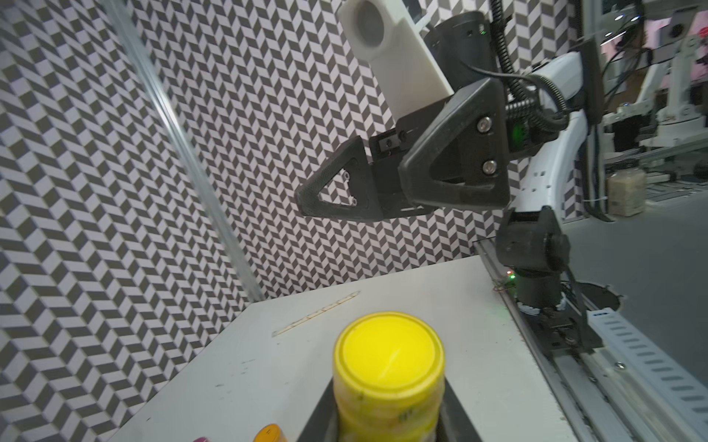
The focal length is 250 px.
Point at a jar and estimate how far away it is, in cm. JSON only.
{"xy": [389, 386], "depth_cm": 5.8}
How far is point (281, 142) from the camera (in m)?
0.673
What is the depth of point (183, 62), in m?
0.623
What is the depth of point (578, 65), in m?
0.363
